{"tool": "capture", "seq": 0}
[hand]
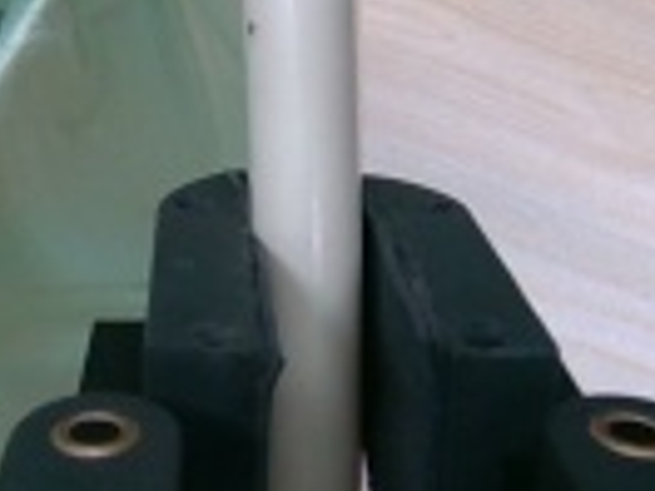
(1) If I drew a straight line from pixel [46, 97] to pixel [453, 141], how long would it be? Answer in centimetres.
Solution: 17.0 cm
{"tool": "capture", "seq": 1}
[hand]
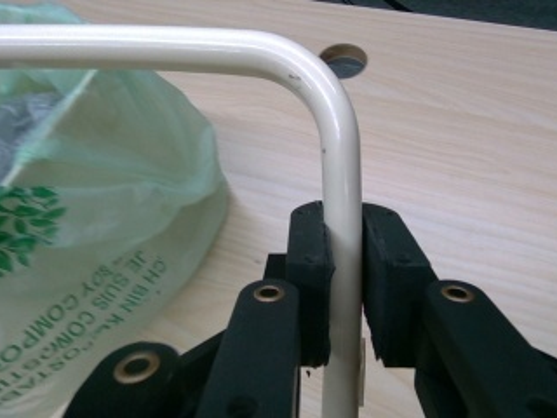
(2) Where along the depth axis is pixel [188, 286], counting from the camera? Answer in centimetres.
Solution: 28.8 cm
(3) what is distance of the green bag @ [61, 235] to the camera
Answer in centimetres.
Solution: 18.3 cm
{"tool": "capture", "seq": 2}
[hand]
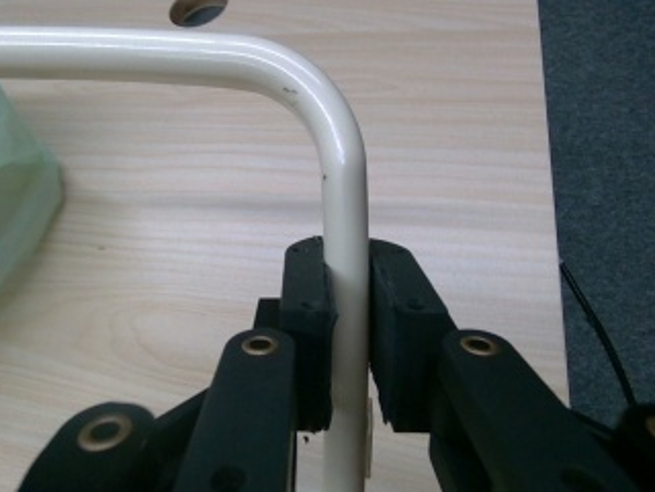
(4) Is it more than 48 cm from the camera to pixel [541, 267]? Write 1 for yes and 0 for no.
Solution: 0
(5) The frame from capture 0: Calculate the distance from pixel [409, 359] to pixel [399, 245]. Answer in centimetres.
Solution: 1.3 cm
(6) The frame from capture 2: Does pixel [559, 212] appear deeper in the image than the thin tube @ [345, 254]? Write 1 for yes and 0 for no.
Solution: 1
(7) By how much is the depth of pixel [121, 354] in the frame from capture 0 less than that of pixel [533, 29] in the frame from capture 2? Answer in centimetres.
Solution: 20.9 cm
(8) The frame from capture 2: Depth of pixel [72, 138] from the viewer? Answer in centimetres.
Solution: 30.5 cm
